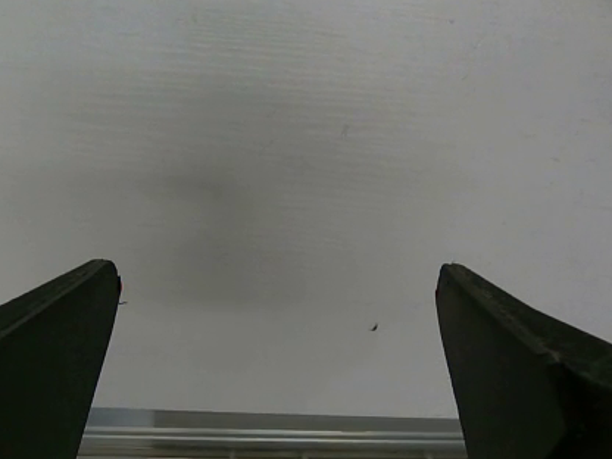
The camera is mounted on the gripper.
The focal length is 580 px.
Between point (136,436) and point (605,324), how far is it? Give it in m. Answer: 0.328 m
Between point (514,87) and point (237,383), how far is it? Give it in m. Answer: 0.249 m
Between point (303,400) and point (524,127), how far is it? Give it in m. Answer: 0.225 m
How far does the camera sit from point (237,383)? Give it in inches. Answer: 15.1 in
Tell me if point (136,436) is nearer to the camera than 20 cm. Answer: No
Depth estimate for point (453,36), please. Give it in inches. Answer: 11.6 in
